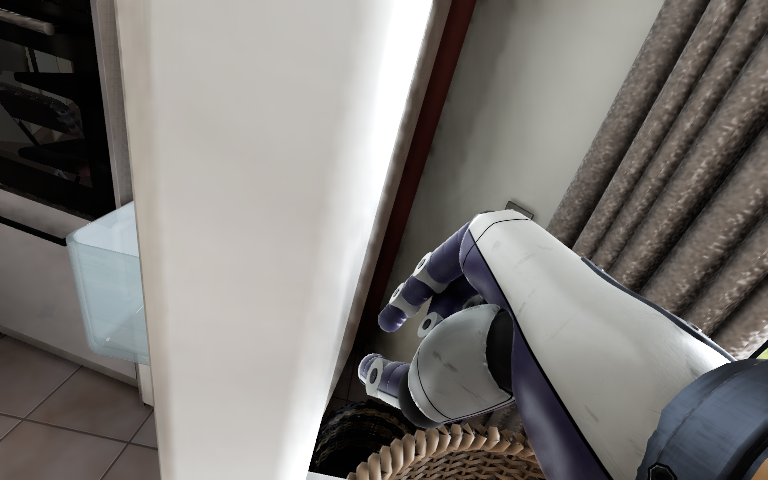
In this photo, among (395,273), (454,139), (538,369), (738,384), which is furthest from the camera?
(395,273)

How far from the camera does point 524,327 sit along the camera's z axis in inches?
3.33

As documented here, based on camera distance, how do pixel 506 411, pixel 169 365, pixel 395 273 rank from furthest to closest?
pixel 395 273
pixel 506 411
pixel 169 365

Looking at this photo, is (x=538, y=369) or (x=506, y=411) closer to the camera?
(x=538, y=369)

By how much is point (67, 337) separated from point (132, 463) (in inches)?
18.42

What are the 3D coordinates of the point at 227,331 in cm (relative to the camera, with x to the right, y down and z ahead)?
(-4.1, 2.4, 9.0)

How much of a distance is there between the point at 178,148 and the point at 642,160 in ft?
2.375

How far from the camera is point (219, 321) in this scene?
89mm

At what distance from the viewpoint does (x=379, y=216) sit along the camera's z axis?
100.4 cm

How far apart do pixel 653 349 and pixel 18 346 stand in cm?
192.3

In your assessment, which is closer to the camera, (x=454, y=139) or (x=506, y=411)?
(x=506, y=411)

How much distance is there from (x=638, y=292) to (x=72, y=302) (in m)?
1.511

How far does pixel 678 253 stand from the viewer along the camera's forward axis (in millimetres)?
565

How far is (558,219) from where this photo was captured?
71.6 centimetres

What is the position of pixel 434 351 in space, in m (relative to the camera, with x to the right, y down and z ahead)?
(0.015, 0.034, 0.105)

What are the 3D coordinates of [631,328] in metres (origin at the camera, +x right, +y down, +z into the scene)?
(0.050, 0.018, 0.070)

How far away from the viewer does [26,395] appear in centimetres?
115.9

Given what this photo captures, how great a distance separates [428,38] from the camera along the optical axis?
2.631 feet

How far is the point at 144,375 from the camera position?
111.6 centimetres

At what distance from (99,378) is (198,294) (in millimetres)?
1629

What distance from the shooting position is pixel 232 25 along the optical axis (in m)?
0.058

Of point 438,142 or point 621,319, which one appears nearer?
point 621,319

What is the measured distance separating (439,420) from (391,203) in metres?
1.120
